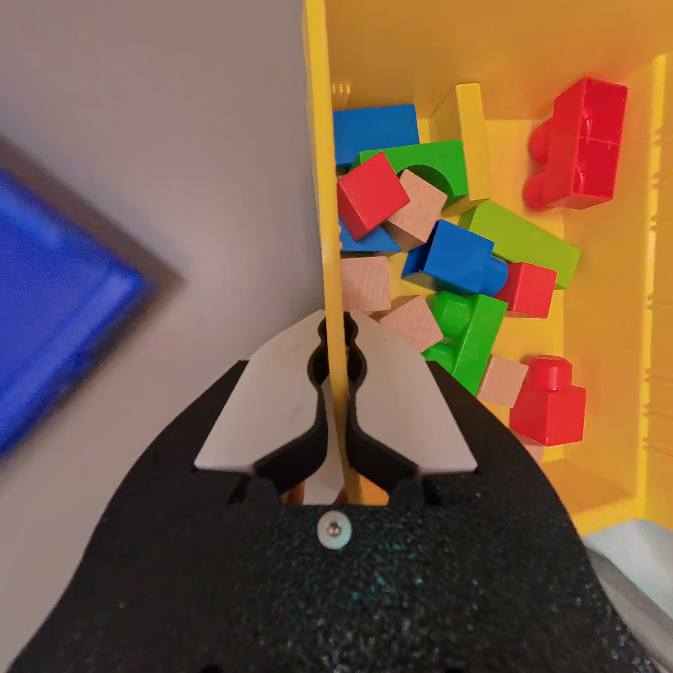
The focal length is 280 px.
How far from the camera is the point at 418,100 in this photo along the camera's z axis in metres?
0.159

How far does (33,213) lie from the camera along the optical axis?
0.164m

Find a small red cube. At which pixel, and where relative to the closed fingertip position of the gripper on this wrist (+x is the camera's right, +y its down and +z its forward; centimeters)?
(530, 289), offset (11.9, -1.8, 3.0)

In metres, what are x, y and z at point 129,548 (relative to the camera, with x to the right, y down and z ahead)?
(-0.037, 0.037, 0.050)

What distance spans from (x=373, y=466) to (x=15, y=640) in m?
0.365

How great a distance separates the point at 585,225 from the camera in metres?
0.193

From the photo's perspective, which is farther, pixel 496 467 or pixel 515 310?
pixel 515 310

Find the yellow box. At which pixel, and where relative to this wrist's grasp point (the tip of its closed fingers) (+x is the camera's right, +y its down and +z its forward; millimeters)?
(320, 182), offset (-5, -38, -53)

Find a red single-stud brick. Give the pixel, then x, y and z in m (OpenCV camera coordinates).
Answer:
(550, 404), at (0.141, 0.045, 0.186)

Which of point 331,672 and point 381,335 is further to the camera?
point 381,335

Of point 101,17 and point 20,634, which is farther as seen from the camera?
point 20,634

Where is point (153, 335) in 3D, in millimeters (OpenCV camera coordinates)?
(-136, -1, 209)

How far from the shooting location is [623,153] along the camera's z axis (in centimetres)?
16.9

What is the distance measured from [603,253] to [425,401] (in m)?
0.200

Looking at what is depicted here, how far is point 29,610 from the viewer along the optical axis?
0.722 feet

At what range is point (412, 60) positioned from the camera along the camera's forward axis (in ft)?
0.442

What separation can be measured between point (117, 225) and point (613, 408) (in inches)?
14.20

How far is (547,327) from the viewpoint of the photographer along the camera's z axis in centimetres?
21.3

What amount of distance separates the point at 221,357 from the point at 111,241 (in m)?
0.108

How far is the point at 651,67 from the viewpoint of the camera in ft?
0.497

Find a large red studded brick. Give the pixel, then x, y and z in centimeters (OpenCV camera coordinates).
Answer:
(579, 145), at (13.6, -10.6, 15.8)
